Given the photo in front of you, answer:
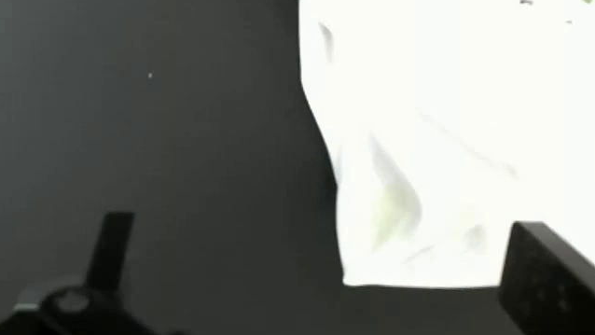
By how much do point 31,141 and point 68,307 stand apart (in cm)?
14.3

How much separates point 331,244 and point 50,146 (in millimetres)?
110

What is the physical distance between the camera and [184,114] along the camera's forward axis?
0.788 feet

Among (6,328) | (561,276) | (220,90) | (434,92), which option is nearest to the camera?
(6,328)

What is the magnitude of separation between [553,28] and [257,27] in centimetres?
9.3

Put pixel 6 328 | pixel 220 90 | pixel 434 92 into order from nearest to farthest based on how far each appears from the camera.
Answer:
1. pixel 6 328
2. pixel 434 92
3. pixel 220 90

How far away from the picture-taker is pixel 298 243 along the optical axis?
258 mm

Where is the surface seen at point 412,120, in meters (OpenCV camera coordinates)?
(0.035, -0.015, 0.223)

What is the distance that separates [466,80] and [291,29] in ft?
0.196

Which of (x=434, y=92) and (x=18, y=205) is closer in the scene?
(x=434, y=92)

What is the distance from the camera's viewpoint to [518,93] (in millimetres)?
223

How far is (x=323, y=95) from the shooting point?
0.240m

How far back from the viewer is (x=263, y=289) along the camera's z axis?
0.262 meters

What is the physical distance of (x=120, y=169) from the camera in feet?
0.796

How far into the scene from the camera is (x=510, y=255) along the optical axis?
6.60 inches

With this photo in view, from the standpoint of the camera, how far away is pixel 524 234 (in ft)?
0.528

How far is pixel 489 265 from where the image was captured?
23.4 centimetres

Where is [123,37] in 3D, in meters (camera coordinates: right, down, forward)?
(-0.060, -0.045, 0.230)

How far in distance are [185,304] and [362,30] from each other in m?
0.121

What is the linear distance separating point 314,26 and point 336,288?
0.099 meters

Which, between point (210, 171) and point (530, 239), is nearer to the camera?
point (530, 239)

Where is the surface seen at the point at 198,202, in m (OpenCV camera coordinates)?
(-0.037, 0.013, 0.250)

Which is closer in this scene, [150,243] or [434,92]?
[434,92]
